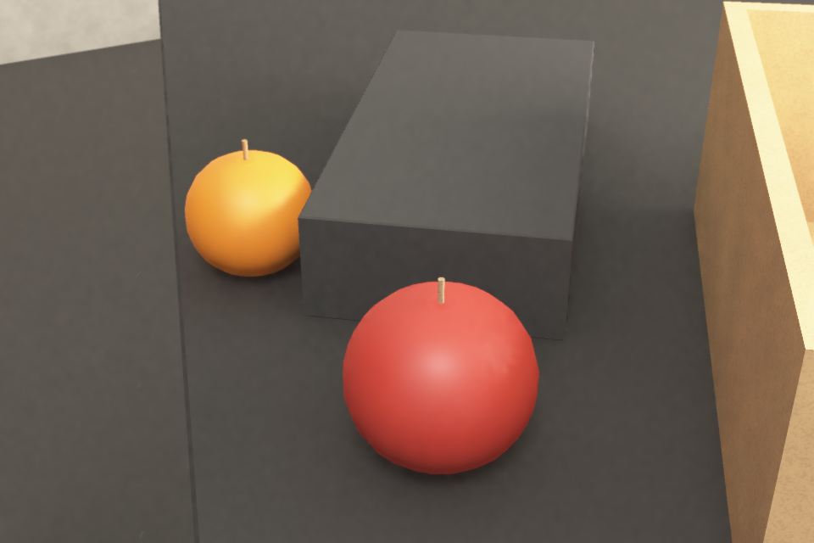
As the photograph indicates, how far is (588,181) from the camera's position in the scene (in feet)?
2.196

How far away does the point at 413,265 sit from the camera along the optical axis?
1.729ft

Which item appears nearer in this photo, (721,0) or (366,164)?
(366,164)

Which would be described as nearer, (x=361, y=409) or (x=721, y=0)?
(x=361, y=409)

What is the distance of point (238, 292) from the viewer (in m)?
0.572

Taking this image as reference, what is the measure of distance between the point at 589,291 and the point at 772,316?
0.632 feet

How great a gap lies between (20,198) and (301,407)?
2.034 m

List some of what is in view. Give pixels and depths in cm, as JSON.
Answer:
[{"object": "box", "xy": [455, 178], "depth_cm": 55.4}]

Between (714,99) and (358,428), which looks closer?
(358,428)

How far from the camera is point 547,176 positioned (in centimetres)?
55.5

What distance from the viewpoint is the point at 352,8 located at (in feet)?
3.047

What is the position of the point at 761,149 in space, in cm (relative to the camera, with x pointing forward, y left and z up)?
(43.3, -13.4, 4.6)

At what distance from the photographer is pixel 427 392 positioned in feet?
1.364

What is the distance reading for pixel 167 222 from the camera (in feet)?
7.488

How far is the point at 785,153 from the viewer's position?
431 millimetres

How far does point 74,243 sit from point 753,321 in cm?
196.1

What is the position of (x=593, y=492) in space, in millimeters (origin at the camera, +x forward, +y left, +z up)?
(449, -73, -87)

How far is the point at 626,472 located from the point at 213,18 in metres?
0.586
